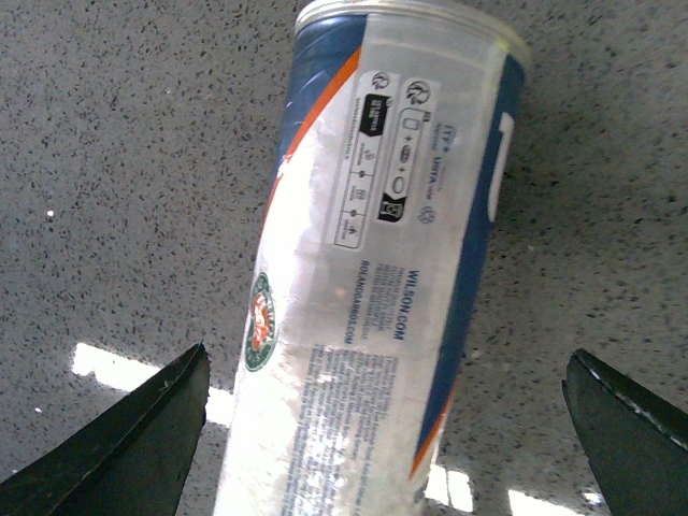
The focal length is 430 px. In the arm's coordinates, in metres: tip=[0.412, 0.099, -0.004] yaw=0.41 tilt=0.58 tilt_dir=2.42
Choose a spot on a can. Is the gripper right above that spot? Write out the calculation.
Can: pixel (404, 86)
Where the gripper would land: (389, 345)
Offset right in the image ≈ 0.004 m
Offset up in the image ≈ 0.068 m
Image right, in the arm's axes = (cos(yaw), sin(yaw)) = (cos(0.41), sin(0.41)) = (0.917, 0.399)
Image up, in the arm's axes = (-sin(yaw), cos(yaw)) = (-0.399, 0.917)
Move = offset right * image right + offset up * image up = 0.004 * (0.917, 0.399) + 0.068 * (-0.399, 0.917) = (-0.023, 0.064) m
Goal = tip + move = (0.412, 0.099) + (-0.023, 0.064) = (0.389, 0.163) m
Length of the move = sqrt((-0.023)^2 + 0.064^2) = 0.068 m
Lined up (within 0.02 m)? 0.068 >= 0.02, so no
